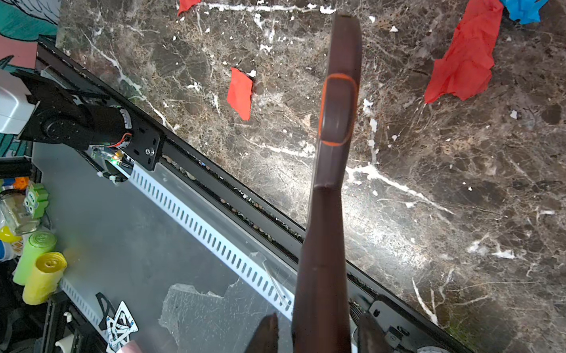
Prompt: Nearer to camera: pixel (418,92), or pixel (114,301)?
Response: Pixel (418,92)

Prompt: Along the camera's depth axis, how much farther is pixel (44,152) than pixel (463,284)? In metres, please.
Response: 0.419 meters

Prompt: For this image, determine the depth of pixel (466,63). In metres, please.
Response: 0.244 meters

